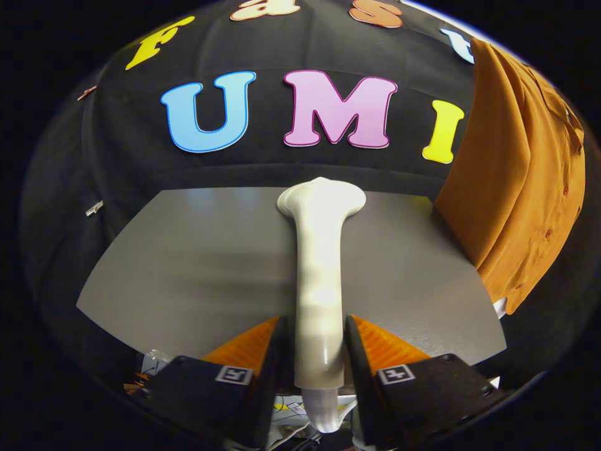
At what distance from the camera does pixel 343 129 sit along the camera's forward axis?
1.957 ft

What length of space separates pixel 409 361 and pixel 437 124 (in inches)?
33.57

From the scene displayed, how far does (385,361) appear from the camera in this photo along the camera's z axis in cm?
7.3

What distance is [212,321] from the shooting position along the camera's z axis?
0.165m

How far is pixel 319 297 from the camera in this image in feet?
0.487

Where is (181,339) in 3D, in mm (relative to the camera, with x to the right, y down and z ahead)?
(-121, 124, 145)

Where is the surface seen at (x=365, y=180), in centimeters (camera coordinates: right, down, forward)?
(23.9, -19.5, 72.4)

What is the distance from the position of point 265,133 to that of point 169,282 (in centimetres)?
57.2

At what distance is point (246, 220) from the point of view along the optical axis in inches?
11.18

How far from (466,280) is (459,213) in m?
0.114

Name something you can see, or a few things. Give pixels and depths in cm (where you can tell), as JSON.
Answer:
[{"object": "grey worktop", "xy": [195, 262], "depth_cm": 22.5}, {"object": "white garment steamer", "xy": [320, 269], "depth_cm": 16.9}, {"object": "orange shirt", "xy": [514, 187]}]

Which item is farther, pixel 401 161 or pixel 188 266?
pixel 401 161

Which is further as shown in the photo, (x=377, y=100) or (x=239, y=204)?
(x=377, y=100)

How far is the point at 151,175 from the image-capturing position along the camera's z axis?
0.625 meters

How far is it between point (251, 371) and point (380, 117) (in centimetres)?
75.6

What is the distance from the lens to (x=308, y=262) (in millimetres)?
178

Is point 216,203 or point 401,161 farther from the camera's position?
point 401,161

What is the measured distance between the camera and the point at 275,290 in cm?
19.5
